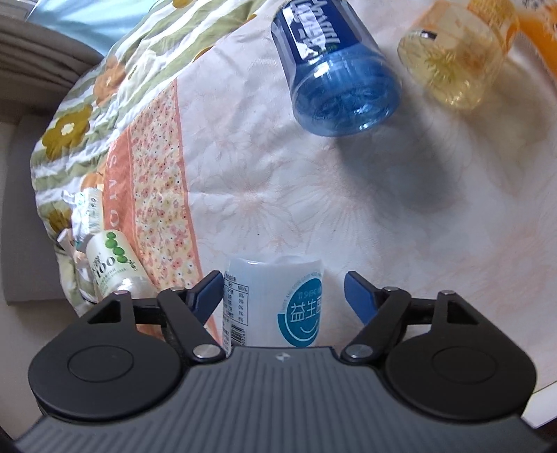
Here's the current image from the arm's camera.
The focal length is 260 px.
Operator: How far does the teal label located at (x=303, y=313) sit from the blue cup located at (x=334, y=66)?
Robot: 11.9cm or so.
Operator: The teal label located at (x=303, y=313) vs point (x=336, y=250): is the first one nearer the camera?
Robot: Yes.
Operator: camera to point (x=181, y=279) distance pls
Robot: 23.8cm, roughly.
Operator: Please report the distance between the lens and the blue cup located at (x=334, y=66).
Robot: Maybe 11.1cm.
